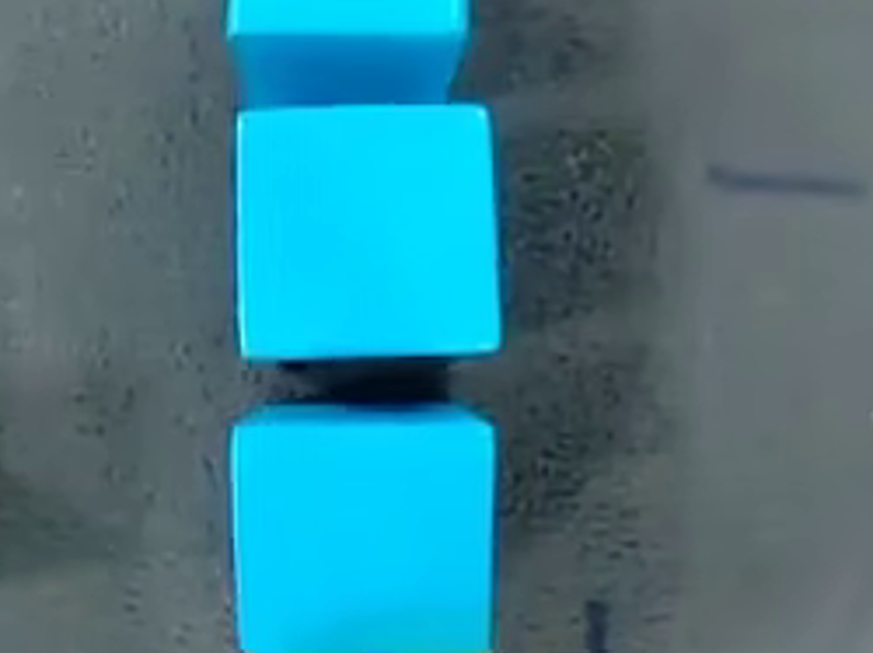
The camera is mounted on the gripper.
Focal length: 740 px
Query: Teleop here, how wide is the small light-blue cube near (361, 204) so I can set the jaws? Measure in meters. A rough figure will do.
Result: About 0.03 m.
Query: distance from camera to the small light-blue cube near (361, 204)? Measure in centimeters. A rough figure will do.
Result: About 8 cm.
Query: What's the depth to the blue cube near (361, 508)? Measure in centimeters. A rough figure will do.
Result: About 8 cm.
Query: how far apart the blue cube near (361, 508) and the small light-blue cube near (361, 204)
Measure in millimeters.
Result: About 35 mm.
